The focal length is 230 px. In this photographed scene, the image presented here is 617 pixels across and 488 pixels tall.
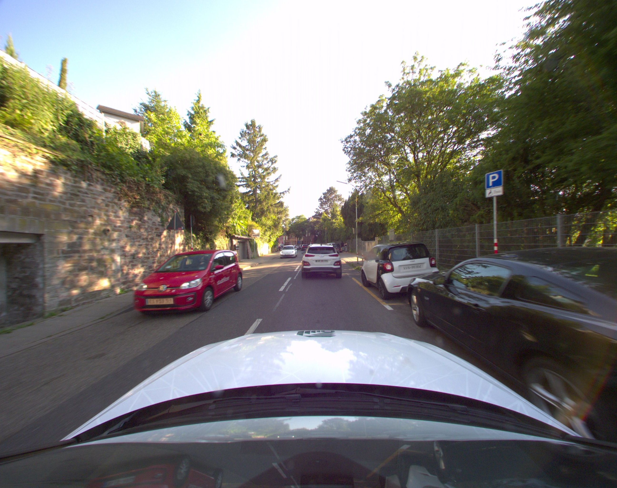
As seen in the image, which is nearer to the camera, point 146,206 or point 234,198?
point 146,206

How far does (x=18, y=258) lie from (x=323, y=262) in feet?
28.3

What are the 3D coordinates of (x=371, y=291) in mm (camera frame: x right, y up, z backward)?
(1906, -1565, -7454)

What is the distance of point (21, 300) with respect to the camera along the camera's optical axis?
5.54m

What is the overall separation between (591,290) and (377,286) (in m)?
5.25

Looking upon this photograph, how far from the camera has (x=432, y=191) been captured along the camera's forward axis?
11.8 meters

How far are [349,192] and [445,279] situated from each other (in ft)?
52.1

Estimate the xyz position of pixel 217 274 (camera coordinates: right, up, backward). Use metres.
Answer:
(-2.61, -0.85, -6.30)

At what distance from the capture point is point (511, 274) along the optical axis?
7.35 feet

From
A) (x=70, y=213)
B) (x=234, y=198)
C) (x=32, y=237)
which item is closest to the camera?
(x=32, y=237)

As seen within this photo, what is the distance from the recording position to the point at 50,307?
5.49m

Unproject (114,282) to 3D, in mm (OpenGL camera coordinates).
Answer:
(-6248, -1236, -7261)

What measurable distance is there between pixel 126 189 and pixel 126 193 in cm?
14

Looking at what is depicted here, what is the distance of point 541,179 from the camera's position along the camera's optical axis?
6812mm

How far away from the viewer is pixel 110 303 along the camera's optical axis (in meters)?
6.35

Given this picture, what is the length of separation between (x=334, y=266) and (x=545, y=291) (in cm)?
803

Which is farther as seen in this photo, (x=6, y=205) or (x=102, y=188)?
(x=102, y=188)

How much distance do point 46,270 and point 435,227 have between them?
42.1ft

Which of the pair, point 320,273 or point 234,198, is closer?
point 320,273

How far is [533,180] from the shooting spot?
22.8 ft

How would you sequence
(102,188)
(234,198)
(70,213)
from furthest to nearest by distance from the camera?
1. (234,198)
2. (102,188)
3. (70,213)

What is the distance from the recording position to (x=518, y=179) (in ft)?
22.6

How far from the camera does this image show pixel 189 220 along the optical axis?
13696mm
